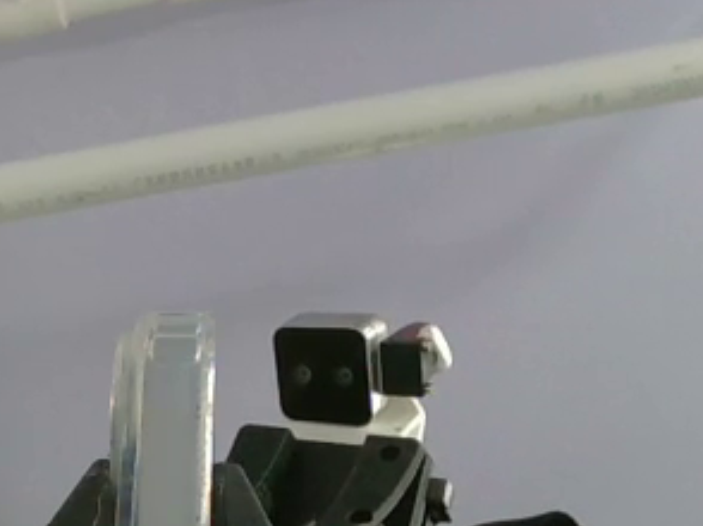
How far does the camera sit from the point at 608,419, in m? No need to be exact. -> about 0.82 m
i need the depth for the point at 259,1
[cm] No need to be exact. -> about 83 cm
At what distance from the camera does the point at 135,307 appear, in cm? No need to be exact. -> about 80 cm
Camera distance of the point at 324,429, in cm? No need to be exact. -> about 38 cm
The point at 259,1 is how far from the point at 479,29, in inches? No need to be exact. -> about 7 in
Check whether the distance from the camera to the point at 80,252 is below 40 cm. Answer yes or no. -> no
